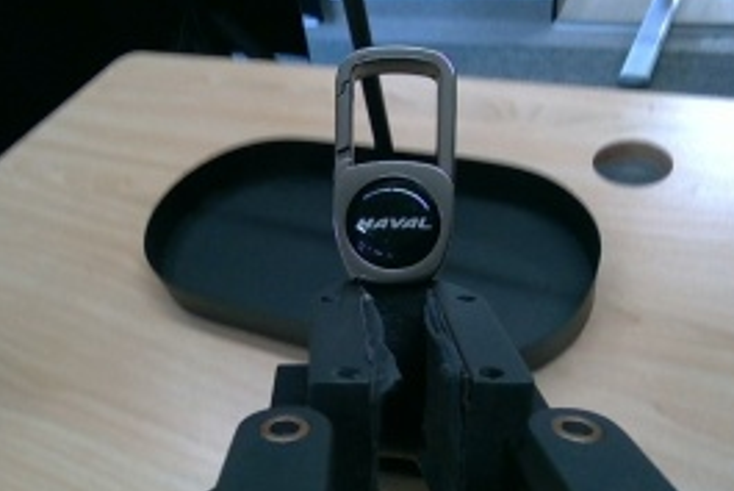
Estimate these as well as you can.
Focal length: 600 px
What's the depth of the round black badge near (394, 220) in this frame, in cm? Around 11.1 cm.
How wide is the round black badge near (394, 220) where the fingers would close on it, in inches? Maybe 0.7 in.
